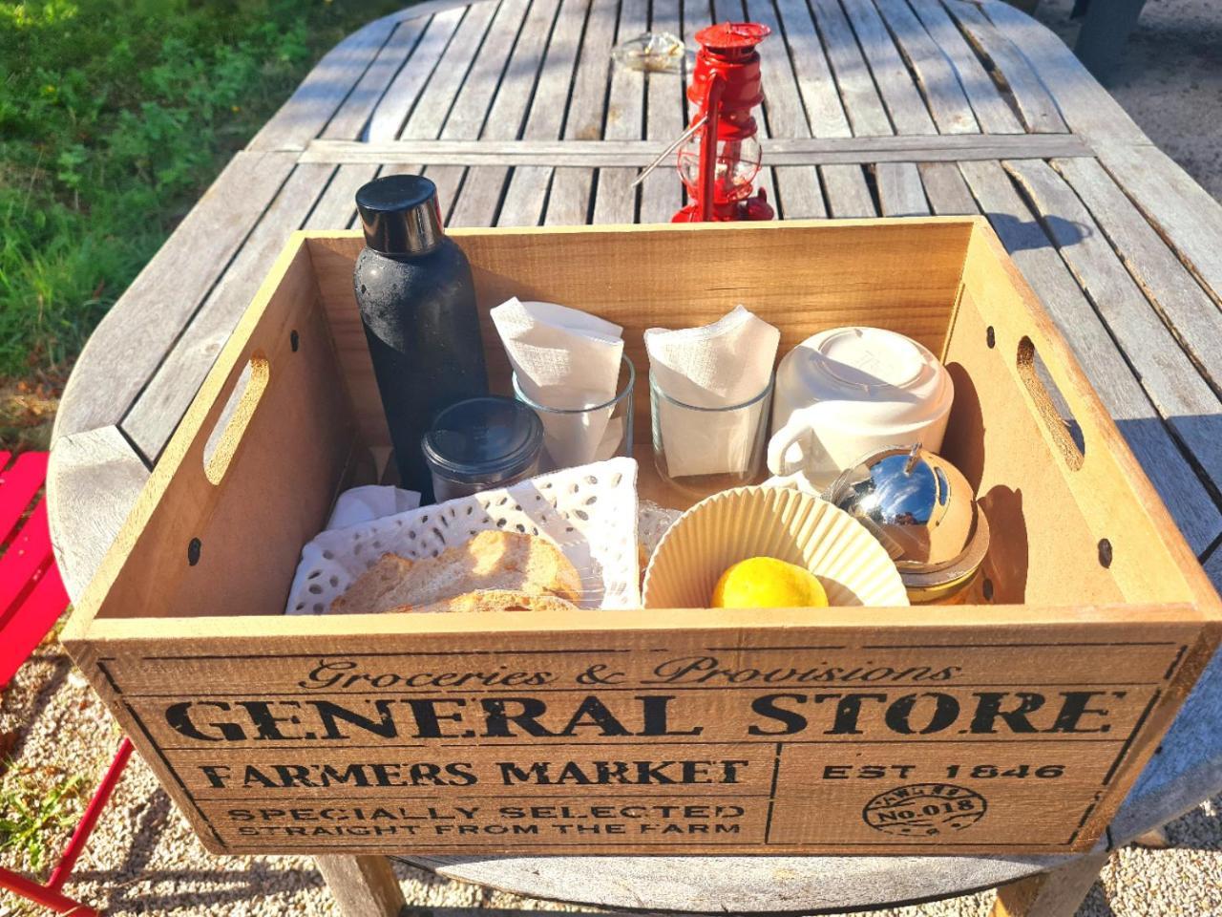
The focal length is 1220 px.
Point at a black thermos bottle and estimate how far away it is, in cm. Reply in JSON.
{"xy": [414, 314], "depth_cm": 76.7}
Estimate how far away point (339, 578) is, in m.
0.764
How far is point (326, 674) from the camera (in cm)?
59.1
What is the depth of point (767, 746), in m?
0.624
